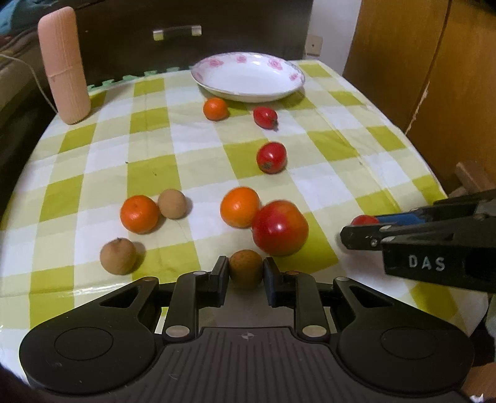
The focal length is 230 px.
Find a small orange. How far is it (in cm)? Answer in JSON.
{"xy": [215, 108], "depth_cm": 27.6}
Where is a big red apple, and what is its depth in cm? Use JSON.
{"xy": [280, 228], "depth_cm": 16.5}
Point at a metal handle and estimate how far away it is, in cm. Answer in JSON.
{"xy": [177, 31], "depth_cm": 31.9}
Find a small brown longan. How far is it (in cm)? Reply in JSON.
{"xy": [245, 268], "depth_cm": 14.3}
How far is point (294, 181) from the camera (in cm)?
23.9
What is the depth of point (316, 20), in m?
0.666
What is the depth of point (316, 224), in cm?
20.9
